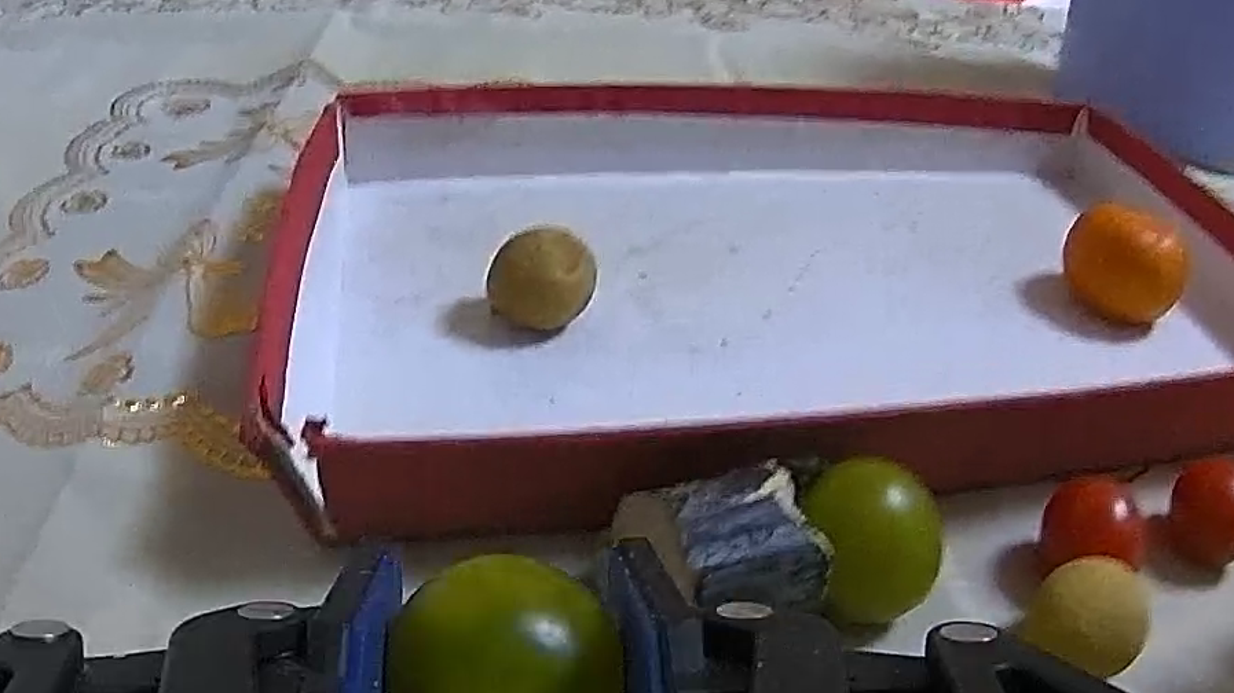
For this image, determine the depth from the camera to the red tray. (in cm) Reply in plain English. From the viewpoint of this photo, the red tray is 22.2 cm away.
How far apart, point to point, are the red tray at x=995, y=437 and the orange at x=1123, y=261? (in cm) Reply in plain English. A straight line from the red tray to the orange would be 11.6 cm long.
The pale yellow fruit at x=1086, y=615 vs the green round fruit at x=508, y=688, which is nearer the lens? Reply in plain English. Between the pale yellow fruit at x=1086, y=615 and the green round fruit at x=508, y=688, the lens is nearest to the green round fruit.
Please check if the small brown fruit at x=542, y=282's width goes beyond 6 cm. no
